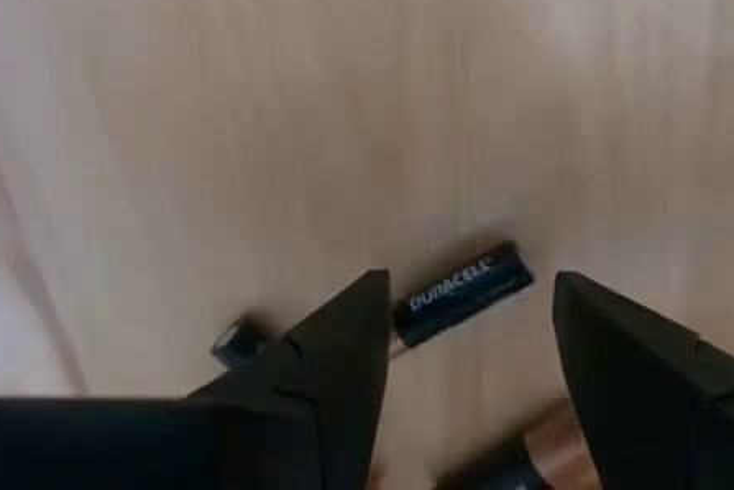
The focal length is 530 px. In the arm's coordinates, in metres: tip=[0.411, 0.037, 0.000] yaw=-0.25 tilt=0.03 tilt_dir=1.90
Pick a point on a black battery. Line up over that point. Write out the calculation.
Black battery: at (462, 293)
Where the gripper would land: (477, 285)
Error right in the picture ≈ -0.003 m
Error up in the picture ≈ -0.002 m
Picture right, in the arm's axes = (cos(yaw), sin(yaw)) = (cos(-0.25), sin(-0.25)) = (0.969, -0.247)
Picture up, in the arm's axes = (-sin(yaw), cos(yaw)) = (0.247, 0.969)
Move = error right × picture right + error up × picture up = -0.003 × (0.969, -0.247) + (-0.002) × (0.247, 0.969) = (-0.003, -0.001) m
Target = tip + move = (0.411, 0.037) + (-0.003, -0.001) = (0.408, 0.036) m
Distance to move = √((-0.003)² + (-0.001)²) = 0.003 m
Lined up before the move (within 0.02 m)? 0.003 < 0.02, so yes
